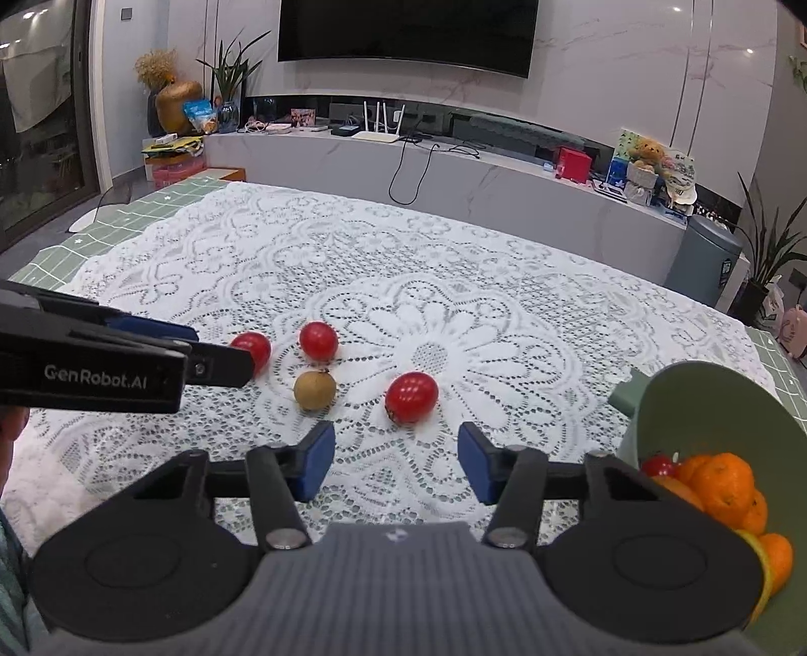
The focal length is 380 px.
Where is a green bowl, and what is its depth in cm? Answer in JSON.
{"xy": [706, 399], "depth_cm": 19.0}
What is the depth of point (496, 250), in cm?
46.2
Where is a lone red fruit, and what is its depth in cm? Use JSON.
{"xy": [411, 396], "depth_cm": 23.2}
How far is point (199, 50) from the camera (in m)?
1.574
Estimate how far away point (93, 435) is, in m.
0.196
